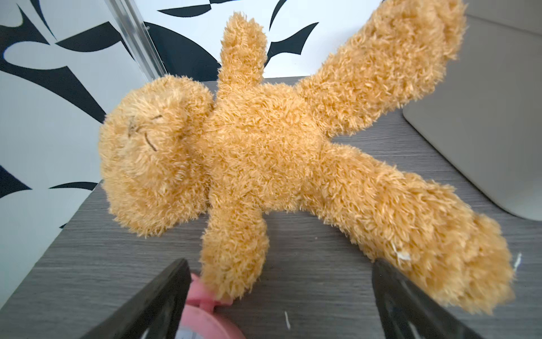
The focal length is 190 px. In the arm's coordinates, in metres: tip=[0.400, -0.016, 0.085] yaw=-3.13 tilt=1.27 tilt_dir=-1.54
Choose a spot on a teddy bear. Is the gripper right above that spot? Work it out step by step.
Teddy bear: pixel (240, 156)
Going straight down, the gripper lands at: (282, 304)
Error right in the image ≈ -0.027 m
Error up in the image ≈ 0.074 m
Image right, in the arm's axes = (cos(yaw), sin(yaw)) = (cos(-3.13), sin(-3.13)) = (-1.000, -0.012)
Image up, in the arm's axes = (-sin(yaw), cos(yaw)) = (0.012, -1.000)
Move = error right × image right + error up × image up = -0.027 × (-1.000, -0.012) + 0.074 × (0.012, -1.000) = (0.028, -0.074) m
New position = tip + move = (0.400, -0.016) + (0.028, -0.074) = (0.428, -0.090) m
Length of the move = √(0.028² + (-0.074)²) = 0.079 m
Lined up (within 0.02 m)? 0.079 ≥ 0.02, so no
